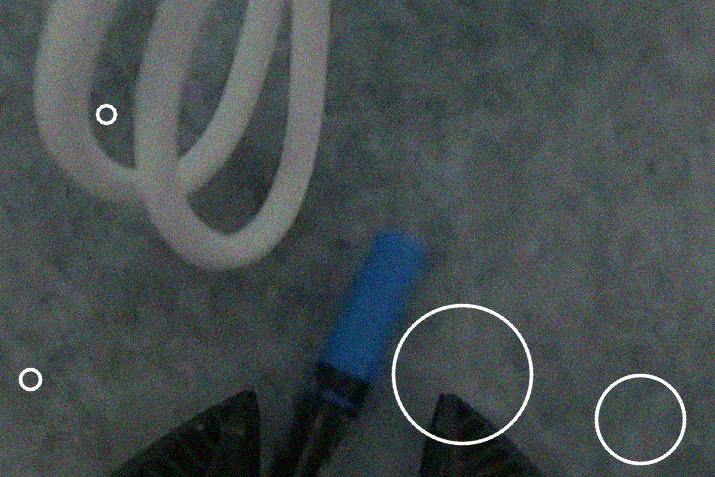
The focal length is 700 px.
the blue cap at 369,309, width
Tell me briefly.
The span of the blue cap at 369,309 from edge to edge is 1.0 cm.
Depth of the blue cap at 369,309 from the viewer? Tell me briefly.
The blue cap at 369,309 sits 12.4 cm from the camera.
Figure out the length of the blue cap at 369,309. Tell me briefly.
In real life, the blue cap at 369,309 is about 2.7 cm long.
